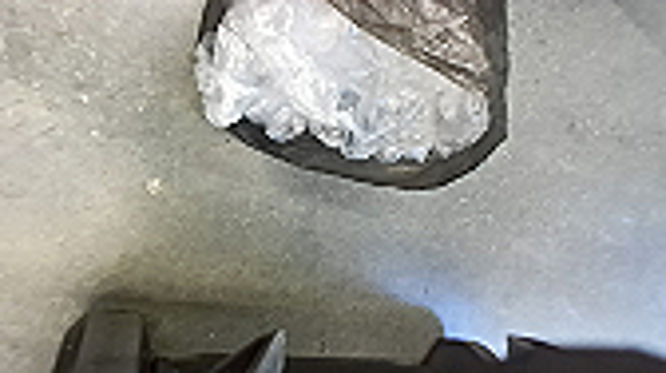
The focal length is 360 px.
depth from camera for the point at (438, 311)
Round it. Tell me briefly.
69 centimetres or so.
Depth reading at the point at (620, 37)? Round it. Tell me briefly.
I'd estimate 82 centimetres.
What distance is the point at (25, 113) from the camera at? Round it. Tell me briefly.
I'd estimate 36 centimetres.
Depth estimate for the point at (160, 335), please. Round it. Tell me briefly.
Somewhere near 45 centimetres.
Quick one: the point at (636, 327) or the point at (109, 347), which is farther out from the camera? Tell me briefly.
The point at (636, 327), by depth.
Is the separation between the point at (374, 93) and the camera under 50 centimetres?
yes
